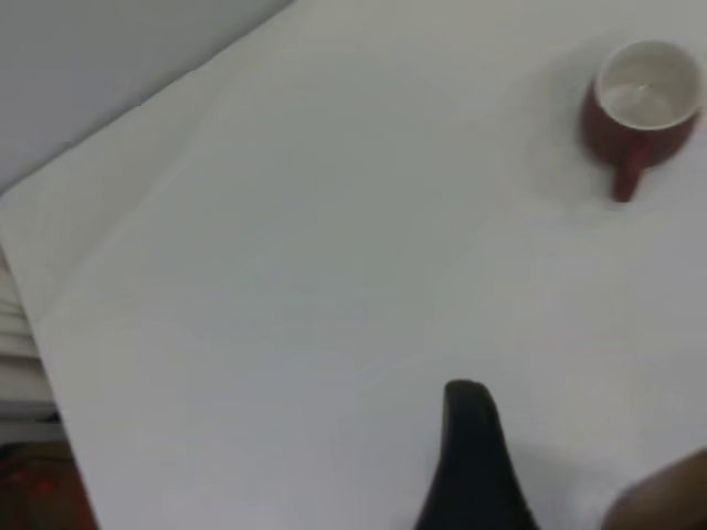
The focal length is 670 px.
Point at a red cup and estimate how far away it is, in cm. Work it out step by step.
Pixel: (642, 104)
Endpoints: (598, 74), (677, 151)
Size in pixels = √((677 - 598)² + (151 - 74)²) = 110 px
Real size ≈ 9.1 cm
Depth = focal length × real size / size in pixels = 670 × 9.1 / 110 = 55.4 cm
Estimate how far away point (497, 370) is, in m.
0.597
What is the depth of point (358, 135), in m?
0.667
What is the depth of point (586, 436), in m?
0.571
